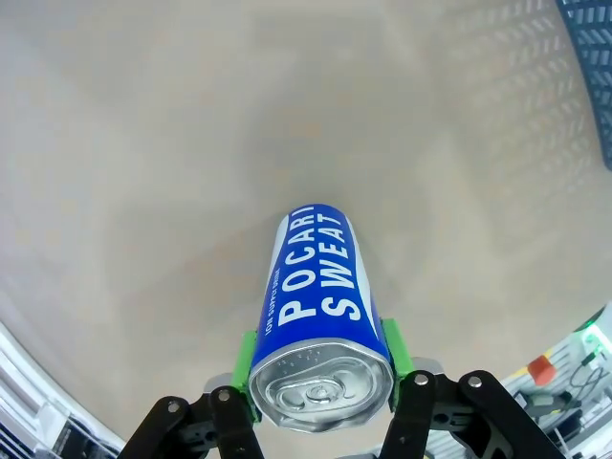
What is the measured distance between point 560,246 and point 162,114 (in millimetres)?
339

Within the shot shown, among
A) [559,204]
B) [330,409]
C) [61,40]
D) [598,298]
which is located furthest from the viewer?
[598,298]

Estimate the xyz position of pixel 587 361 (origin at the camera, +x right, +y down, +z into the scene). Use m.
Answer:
(0.491, 0.205, 0.455)

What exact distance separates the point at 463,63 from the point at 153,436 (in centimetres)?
25.9

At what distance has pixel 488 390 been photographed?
9.5 centimetres

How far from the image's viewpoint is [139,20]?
171 millimetres

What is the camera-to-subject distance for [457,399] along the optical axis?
0.098 m

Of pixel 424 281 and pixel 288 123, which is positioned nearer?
pixel 288 123

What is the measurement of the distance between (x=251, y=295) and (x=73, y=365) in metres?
0.221

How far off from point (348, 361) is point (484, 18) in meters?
0.234

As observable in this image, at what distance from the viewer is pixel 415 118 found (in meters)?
0.210

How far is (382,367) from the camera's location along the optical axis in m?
0.110

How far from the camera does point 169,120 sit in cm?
20.1

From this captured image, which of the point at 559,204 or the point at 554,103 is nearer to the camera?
the point at 554,103

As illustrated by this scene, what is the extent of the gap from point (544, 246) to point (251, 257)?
248 millimetres

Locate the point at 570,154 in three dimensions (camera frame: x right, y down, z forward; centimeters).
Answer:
(21.3, -7.7, 22.3)

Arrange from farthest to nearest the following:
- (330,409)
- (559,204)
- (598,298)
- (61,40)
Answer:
(598,298)
(559,204)
(61,40)
(330,409)

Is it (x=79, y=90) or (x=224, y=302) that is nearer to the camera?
(x=79, y=90)

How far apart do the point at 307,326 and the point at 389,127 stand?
0.154m

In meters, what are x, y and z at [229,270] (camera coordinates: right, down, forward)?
(-0.061, 0.017, 0.248)

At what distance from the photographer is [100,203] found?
220 mm

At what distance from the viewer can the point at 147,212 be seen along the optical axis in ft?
0.740

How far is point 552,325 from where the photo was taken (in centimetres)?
29.7
